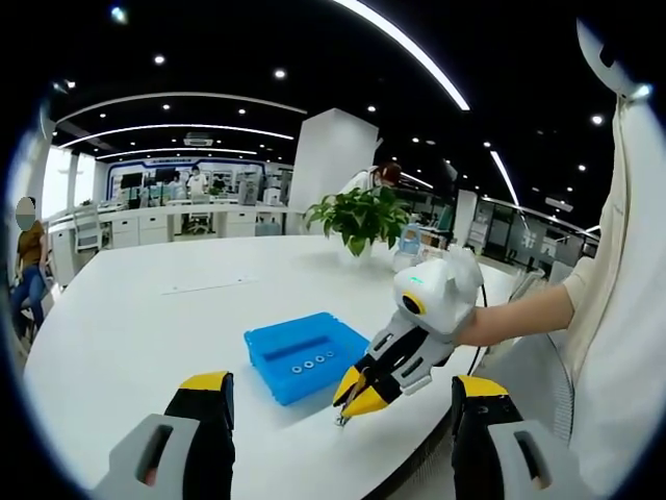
What distance is there between point (182,251) and point (362,298)?
[A] 75.7 cm
[B] 37.1 cm
A
Point (488,232) is how far from the camera?
[A] 733.2 cm
[B] 306.5 cm
[C] 474.1 cm
[D] 1133.9 cm
C
Let me check the distance from point (312,272) to point (343,232).
[A] 18.4 cm
[B] 28.3 cm
A
